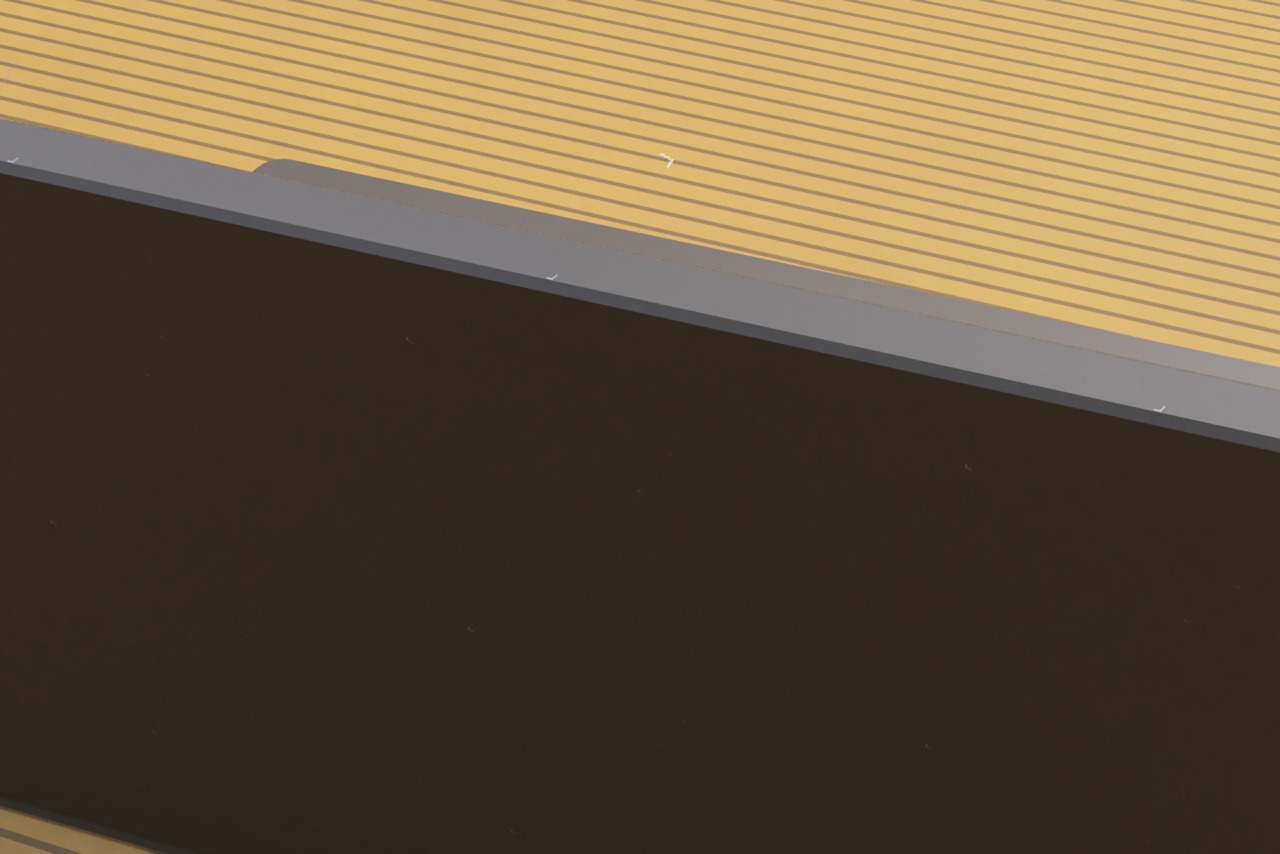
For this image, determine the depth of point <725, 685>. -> 11.6 inches.
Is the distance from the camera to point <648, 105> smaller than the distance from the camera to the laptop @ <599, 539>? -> No.
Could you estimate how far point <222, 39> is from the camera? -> 25.7 inches.
